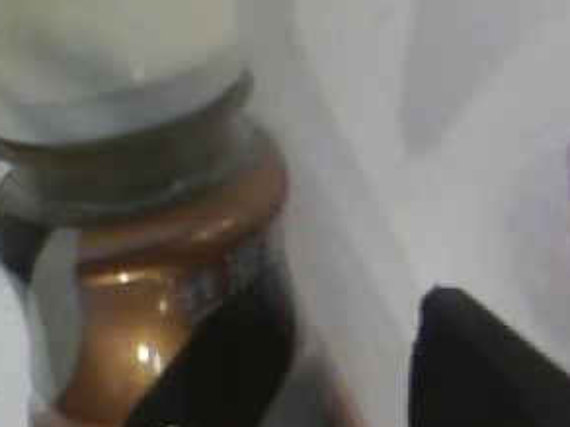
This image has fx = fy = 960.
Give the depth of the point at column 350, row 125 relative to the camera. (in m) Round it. 0.15 metres.
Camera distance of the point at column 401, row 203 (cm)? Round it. 16 centimetres.
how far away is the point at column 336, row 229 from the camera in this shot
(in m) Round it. 0.16 metres.
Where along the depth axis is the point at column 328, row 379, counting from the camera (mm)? 126 millimetres.
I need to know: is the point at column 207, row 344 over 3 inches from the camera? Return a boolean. True
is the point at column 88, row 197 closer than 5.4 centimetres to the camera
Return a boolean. False
